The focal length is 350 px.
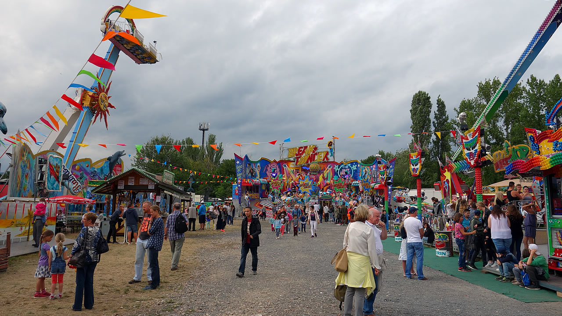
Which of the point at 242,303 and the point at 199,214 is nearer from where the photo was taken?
the point at 242,303

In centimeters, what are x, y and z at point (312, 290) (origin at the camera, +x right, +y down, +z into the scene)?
(58, 242, 638)

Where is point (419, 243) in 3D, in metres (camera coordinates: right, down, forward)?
(2.80, 1.74, 7.09)

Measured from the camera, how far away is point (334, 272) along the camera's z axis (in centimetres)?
814

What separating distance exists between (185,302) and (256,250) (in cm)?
237

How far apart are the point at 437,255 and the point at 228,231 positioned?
11.8m

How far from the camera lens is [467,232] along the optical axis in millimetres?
8203

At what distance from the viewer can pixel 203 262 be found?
9648 mm

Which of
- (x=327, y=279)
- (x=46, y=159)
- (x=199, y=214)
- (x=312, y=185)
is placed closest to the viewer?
(x=327, y=279)

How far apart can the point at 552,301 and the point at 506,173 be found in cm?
422

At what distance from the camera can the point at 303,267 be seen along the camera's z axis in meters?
8.70

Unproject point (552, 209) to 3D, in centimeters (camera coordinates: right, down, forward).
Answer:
(595, 113, 770)

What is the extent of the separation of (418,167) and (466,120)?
16.9 metres

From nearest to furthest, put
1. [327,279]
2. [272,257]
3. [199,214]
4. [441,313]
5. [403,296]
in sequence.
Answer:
[441,313] < [403,296] < [327,279] < [272,257] < [199,214]

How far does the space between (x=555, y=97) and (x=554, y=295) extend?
2572 centimetres

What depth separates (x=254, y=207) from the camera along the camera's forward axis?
3700 centimetres

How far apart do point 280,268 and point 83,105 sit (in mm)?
20074

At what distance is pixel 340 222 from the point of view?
82.3 feet

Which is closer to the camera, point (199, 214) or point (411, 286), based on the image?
point (411, 286)

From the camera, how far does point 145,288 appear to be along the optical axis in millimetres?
6465

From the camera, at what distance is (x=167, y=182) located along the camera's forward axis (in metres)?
19.1

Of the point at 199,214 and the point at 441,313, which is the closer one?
the point at 441,313

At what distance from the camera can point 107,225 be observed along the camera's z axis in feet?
45.8
